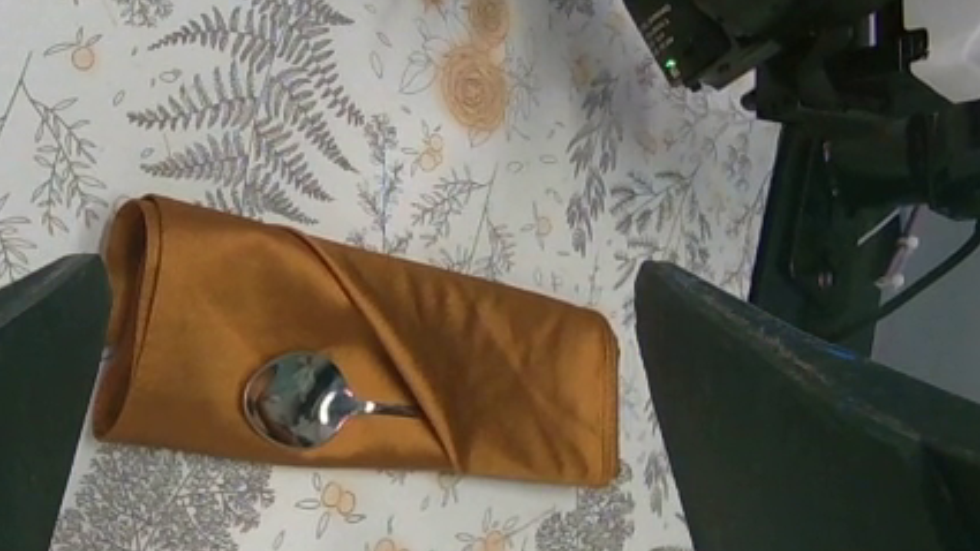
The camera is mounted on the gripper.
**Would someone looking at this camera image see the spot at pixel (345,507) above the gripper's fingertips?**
no

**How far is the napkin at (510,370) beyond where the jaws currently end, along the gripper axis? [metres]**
0.107

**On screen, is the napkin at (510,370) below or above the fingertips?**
below

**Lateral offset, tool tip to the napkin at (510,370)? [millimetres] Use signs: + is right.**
+60

